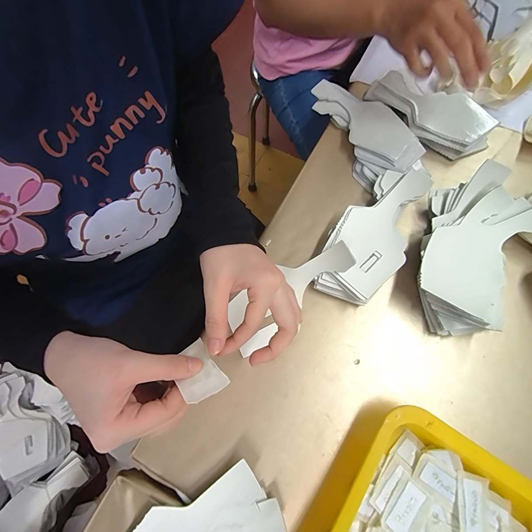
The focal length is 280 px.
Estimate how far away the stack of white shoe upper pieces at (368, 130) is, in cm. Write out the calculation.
Opposite edges: (313, 88), (373, 191)
True size ≈ 19.1 cm
Size in pixels = √((373 - 313)² + (191 - 88)²) = 119 px
Distance = focal length × true size / size in pixels = 280 × 19.1 / 119 = 44.9 cm
